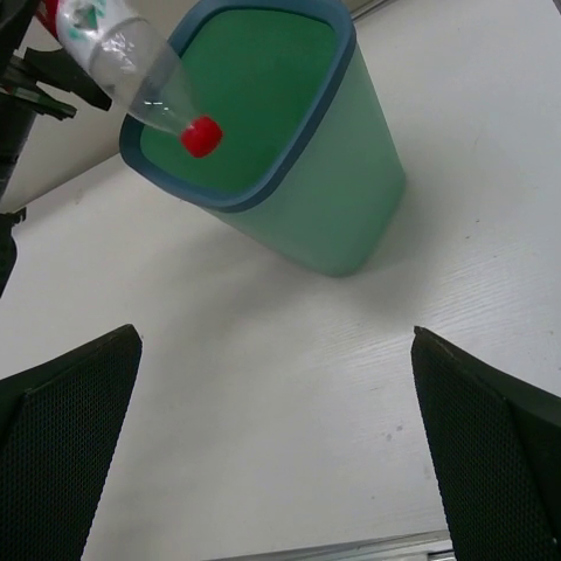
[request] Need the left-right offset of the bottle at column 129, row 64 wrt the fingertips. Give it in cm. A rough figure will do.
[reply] It comes to 12 centimeters to the left.
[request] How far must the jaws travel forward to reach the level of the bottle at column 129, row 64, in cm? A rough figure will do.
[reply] 26 centimeters forward.
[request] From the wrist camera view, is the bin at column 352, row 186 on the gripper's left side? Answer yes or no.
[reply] no
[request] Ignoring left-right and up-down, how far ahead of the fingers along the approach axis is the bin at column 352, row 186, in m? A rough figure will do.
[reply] Around 0.29 meters to go.
